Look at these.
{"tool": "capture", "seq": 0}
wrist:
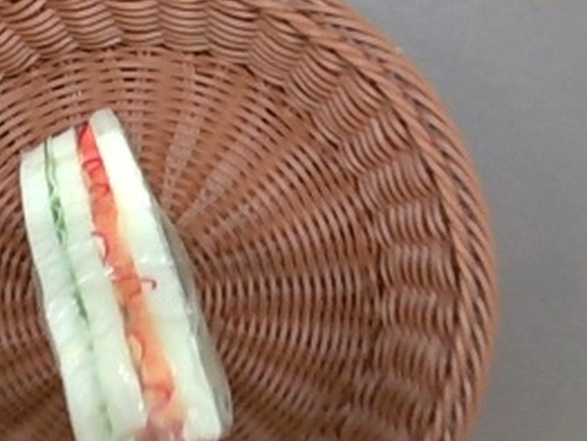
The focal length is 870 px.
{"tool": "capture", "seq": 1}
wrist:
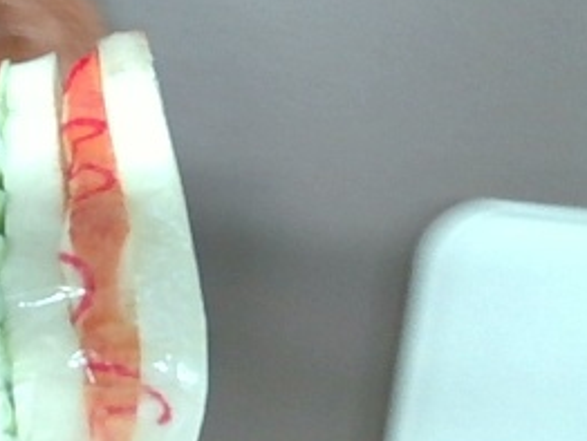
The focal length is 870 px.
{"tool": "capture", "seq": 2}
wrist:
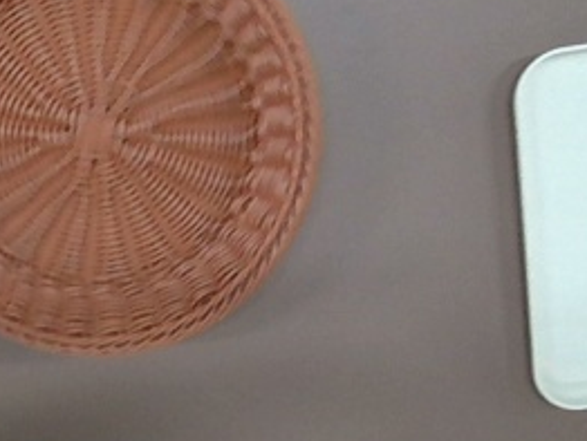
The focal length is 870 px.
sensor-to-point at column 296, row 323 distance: 652 mm.
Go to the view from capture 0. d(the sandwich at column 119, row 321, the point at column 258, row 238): 104 mm.
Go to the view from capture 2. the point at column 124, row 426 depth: 643 mm.
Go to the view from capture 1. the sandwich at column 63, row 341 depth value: 149 mm.
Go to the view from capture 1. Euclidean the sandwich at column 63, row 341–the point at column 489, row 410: 351 mm.
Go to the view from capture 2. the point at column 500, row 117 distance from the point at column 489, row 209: 66 mm.
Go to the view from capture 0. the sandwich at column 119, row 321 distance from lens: 297 mm.
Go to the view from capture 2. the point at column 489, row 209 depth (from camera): 662 mm.
